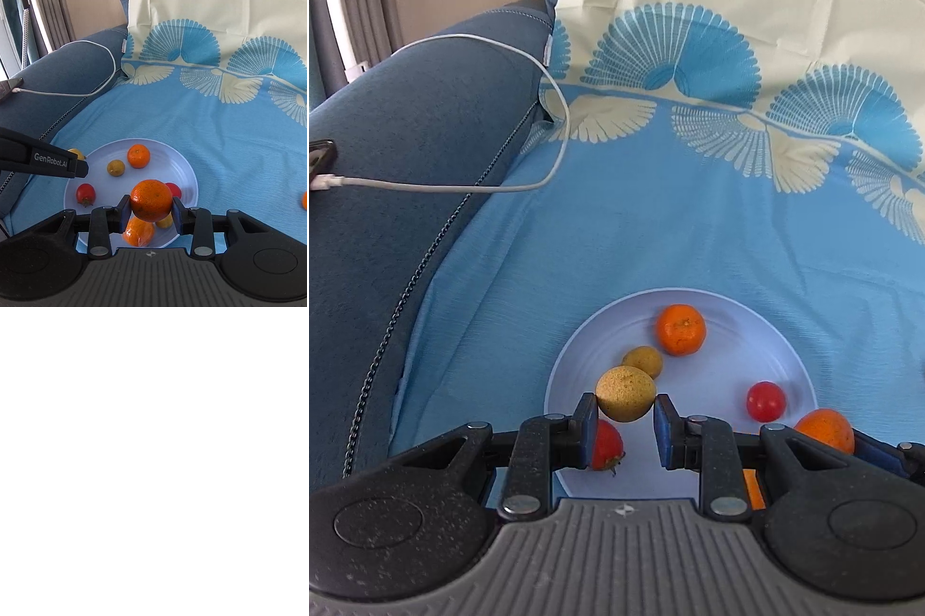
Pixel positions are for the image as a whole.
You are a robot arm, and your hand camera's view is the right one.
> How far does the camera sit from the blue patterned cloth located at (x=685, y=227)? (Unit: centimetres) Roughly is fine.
34 cm
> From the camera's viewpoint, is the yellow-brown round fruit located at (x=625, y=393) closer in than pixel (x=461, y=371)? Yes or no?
yes
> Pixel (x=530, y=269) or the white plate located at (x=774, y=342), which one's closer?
the white plate located at (x=774, y=342)
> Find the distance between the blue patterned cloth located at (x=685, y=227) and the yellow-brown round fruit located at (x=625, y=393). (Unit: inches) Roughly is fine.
10 in
